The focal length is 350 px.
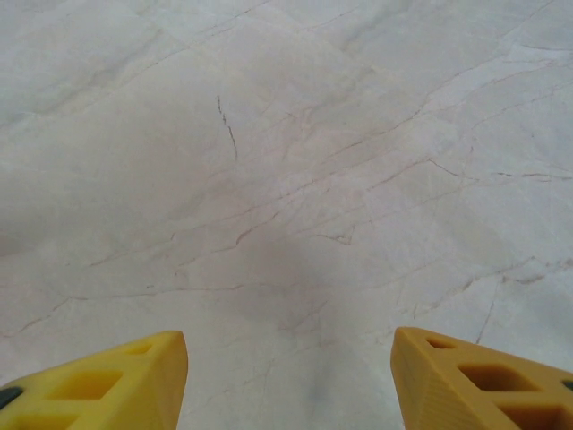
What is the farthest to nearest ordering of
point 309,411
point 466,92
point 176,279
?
point 466,92, point 176,279, point 309,411

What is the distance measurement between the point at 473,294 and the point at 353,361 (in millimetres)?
66

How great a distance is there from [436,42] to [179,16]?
0.165 m

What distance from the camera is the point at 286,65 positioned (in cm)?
21.3

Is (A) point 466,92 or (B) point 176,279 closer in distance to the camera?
(B) point 176,279

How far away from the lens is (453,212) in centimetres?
18.0

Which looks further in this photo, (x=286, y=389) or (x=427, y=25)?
(x=427, y=25)

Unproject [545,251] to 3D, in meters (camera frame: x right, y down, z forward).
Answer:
(0.130, 0.017, 0.172)

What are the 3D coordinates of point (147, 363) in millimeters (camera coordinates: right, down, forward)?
(-28, 30, 73)

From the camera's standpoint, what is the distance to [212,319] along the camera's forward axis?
0.565 feet

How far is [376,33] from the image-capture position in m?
0.216

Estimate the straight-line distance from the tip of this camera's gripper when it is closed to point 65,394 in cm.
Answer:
5.0

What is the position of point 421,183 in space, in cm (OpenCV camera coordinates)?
(7.4, -1.7, 18.6)

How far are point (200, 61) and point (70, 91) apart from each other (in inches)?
3.29

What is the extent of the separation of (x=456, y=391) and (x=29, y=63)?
0.287 m

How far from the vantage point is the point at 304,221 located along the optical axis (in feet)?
0.603

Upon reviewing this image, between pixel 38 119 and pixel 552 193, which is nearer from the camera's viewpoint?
pixel 552 193

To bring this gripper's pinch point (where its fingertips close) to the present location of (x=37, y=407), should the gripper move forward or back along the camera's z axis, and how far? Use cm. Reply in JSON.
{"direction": "back", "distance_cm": 3.4}

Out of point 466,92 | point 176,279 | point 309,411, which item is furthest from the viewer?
point 466,92

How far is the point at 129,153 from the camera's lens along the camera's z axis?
0.202 meters

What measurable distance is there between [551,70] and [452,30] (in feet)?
0.196

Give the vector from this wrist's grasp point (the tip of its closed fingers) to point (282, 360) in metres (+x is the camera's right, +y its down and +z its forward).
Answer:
(-0.001, 0.033, 0.072)

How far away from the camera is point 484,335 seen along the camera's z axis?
0.533ft

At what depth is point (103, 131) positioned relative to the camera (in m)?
0.208

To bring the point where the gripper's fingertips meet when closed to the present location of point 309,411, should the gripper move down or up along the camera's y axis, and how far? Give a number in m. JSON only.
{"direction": "down", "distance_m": 0.053}

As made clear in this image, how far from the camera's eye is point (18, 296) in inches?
7.15

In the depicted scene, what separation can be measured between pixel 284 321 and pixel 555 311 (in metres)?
0.128
